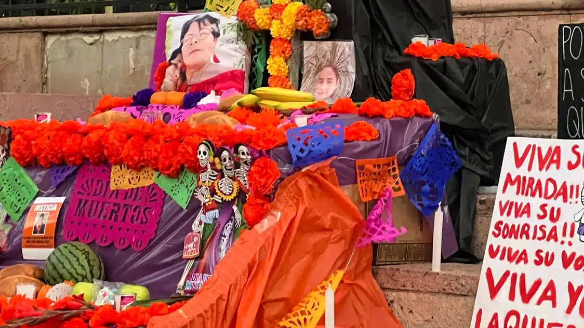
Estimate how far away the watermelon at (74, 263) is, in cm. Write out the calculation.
Endpoints: (43, 270), (104, 270)
True size ≈ 28.2 cm
Size in the image = 104 − 43 = 61 px
Focal length ≈ 1160 px
Distance = focal length × true size / size in the image = 1160 × 28.2 / 61 = 536.3 cm
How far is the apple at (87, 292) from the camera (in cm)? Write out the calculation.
Endpoints: (71, 290), (99, 290)
True size ≈ 12.1 cm
Size in the image = 99 − 71 = 28 px
Distance = focal length × true size / size in the image = 1160 × 12.1 / 28 = 501.3 cm
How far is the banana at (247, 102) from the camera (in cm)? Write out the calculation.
Endpoints: (232, 104), (257, 102)
True size ≈ 12.4 cm
Size in the image = √((257 − 232)² + (104 − 102)²) = 25 px
Distance = focal length × true size / size in the image = 1160 × 12.4 / 25 = 575.4 cm
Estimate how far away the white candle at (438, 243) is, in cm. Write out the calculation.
Endpoints: (439, 205), (435, 272)
True size ≈ 31.6 cm
Size in the image = √((439 − 435)² + (272 − 205)²) = 67 px
Distance = focal length × true size / size in the image = 1160 × 31.6 / 67 = 547.1 cm
